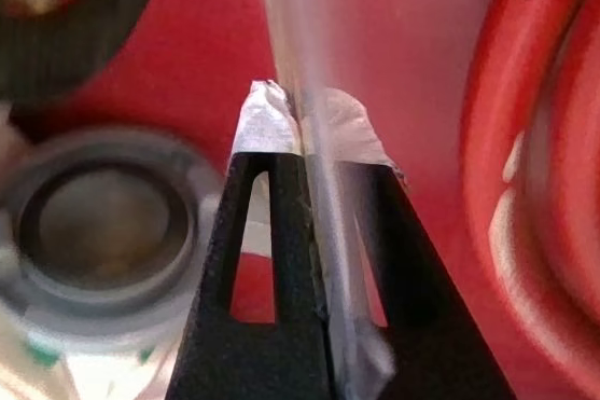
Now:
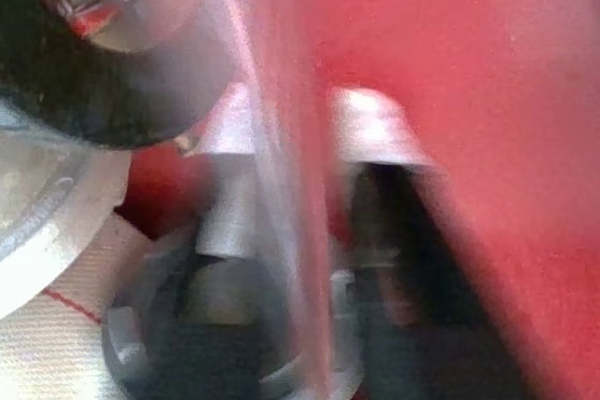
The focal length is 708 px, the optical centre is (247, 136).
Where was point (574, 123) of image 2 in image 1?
[440, 92]
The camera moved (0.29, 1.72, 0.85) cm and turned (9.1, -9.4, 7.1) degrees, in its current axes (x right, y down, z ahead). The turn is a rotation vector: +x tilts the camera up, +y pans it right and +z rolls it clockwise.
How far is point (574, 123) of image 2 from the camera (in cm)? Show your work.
Same point in image 1: (440, 92)
Lens distortion: small
Without the rotation = (440, 92) rotated by (-9.1, 9.4, -7.1) degrees = (571, 173)
Parallax in y = 173 - 123 = 50 px
Pixels from centre = 173 - 136 = 37 px
Depth = (focal length × move down - pixels from centre × move ahead) / parallax = (708 × 1.72 - 37 × 0.85) / 50 = (1217.76 - 31.45) / 50 = 1186.31 / 50 = 23.7 cm
